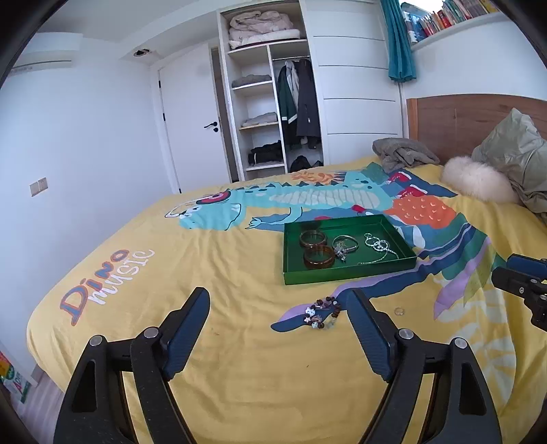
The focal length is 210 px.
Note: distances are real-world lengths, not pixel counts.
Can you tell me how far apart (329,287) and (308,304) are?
0.057 metres

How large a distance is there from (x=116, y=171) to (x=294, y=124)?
5.727 feet

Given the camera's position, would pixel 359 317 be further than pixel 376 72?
No

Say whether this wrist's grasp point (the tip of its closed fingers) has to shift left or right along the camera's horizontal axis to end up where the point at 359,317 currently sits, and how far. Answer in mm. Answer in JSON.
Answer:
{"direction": "right", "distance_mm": 42}

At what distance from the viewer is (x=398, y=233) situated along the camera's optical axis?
1.568 ft

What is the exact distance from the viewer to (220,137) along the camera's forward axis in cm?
194.9

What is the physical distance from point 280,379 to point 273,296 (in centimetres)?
18.0

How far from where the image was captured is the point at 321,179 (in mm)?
1077

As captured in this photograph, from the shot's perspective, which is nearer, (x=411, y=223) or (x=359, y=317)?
(x=359, y=317)

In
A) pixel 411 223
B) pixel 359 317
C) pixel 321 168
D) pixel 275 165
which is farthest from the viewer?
pixel 275 165

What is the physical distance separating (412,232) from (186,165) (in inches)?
96.29

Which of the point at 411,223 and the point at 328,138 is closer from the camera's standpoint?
the point at 411,223

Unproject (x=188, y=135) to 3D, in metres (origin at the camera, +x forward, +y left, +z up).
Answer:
(2.048, 1.007, 1.104)

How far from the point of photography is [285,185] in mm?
1036

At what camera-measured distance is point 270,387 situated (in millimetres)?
242

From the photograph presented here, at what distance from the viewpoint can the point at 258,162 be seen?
73.36 inches

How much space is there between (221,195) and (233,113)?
91.4 cm

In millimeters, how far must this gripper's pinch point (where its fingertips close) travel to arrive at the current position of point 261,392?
220

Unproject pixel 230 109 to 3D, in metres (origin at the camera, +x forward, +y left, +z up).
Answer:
(1.502, 0.396, 1.018)

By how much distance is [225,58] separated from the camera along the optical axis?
1.277 meters

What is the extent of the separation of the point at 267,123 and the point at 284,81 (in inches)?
16.31

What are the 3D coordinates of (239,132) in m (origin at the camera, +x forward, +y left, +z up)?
(1.642, 0.330, 0.857)

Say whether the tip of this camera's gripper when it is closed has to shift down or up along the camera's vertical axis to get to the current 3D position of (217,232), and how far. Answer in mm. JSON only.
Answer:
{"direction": "up", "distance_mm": 35}

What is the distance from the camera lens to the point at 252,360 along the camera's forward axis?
0.944 feet

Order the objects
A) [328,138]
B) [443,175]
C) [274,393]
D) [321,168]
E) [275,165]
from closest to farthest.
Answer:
[274,393]
[443,175]
[321,168]
[328,138]
[275,165]

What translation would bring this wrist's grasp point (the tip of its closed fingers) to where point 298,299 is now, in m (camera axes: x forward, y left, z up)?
(0.263, -0.041, -0.094)

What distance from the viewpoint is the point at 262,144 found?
2046 millimetres
